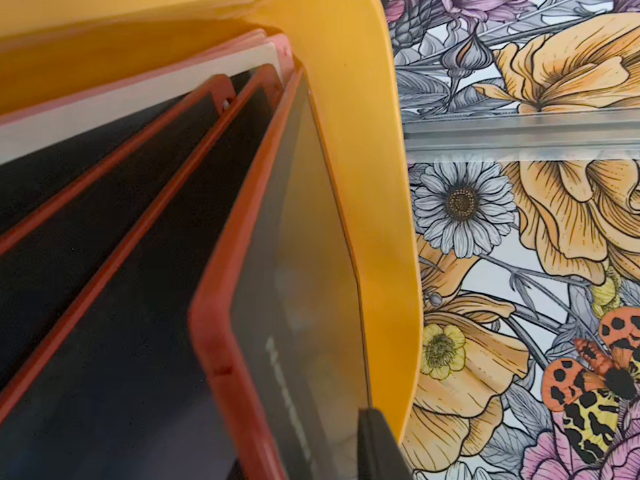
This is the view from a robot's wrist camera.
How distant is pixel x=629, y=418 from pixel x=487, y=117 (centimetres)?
32.5 cm
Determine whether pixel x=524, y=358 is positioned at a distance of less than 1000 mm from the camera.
Yes
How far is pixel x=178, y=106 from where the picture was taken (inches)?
6.6 in
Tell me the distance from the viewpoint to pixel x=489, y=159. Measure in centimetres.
54.0 cm
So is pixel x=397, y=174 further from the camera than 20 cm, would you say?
Yes
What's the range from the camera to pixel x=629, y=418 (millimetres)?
457 mm
